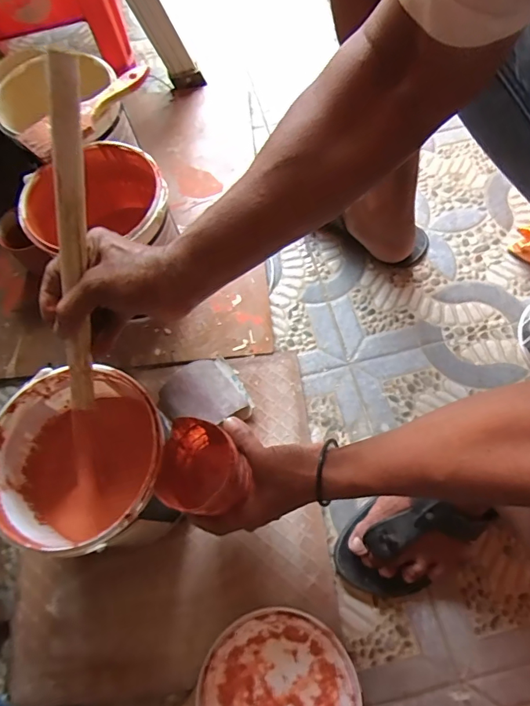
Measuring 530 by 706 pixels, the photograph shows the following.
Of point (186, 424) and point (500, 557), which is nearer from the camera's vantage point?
point (186, 424)

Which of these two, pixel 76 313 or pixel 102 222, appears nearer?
pixel 76 313

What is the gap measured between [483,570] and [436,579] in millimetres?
59

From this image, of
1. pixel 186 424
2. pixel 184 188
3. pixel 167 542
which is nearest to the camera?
pixel 186 424

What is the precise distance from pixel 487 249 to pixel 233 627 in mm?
653

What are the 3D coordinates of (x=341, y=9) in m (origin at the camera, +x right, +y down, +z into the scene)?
(0.087, -0.391, 0.505)

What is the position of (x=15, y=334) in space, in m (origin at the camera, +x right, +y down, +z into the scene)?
(-0.394, -0.030, 0.703)

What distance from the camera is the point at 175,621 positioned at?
530mm

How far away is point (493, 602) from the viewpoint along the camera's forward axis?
526 mm

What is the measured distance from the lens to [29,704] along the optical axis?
502 mm

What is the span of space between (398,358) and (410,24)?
1.431 ft

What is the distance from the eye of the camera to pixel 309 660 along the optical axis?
501 mm

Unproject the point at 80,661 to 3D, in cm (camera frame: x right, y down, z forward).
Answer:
(-21.5, 36.1, 52.0)

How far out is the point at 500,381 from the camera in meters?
0.628

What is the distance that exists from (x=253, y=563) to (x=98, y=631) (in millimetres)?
200

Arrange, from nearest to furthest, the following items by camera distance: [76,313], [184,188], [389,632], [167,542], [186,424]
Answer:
[76,313]
[186,424]
[389,632]
[167,542]
[184,188]

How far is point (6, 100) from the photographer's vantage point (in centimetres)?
64.1

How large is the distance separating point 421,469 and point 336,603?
278mm

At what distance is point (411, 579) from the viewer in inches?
20.55

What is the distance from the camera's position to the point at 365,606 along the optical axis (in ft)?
1.739

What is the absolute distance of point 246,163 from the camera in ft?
2.669

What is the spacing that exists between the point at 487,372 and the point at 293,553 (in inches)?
14.54

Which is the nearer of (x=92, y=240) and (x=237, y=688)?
(x=92, y=240)
